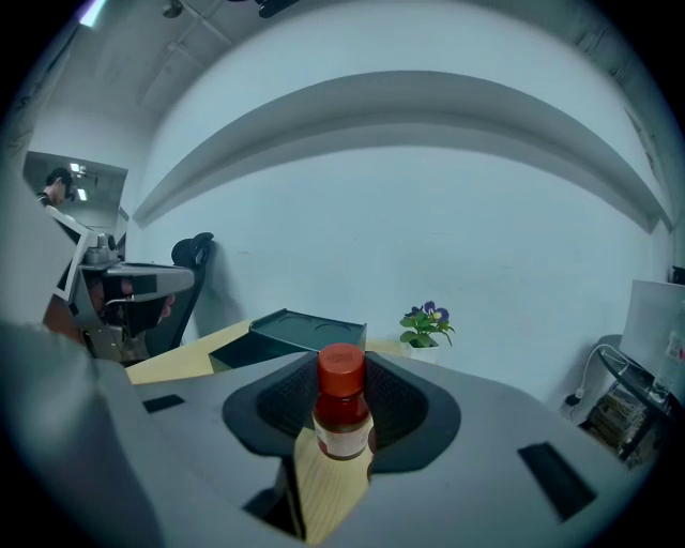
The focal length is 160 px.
Query: If you measured from the camera, would the spot at pixel 279,157 or the bottle located at 343,412 be closer?
Result: the bottle located at 343,412
Query: i need the depth for the spot at pixel 362,250
A rough figure will do.
Result: 47 cm
Query: distance from camera to the spot at pixel 401,395? A rough figure will do.
Result: 7 cm
Query: Which is farther out, the spot at pixel 415,194 or the spot at pixel 302,182?
Result: the spot at pixel 302,182
